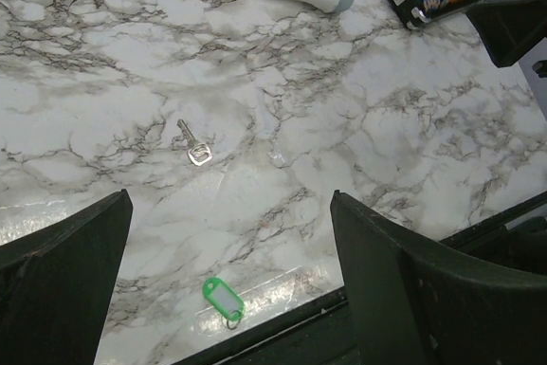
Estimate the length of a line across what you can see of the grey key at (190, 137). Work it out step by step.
Physical span ≈ 5.1 cm
Endpoints: (182, 120), (203, 162)
Span in pixels = √((203 - 182)² + (162 - 120)²) = 47 px
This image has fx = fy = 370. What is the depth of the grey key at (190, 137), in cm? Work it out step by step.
Depth = focal length · physical span / span in pixels = 370 · 5.1 / 47 = 40.1 cm
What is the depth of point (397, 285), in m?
0.087
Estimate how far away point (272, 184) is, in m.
0.418
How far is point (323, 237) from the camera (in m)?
0.424
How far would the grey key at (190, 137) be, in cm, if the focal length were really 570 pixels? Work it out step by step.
Depth = focal length · physical span / span in pixels = 570 · 5.1 / 47 = 61.9 cm
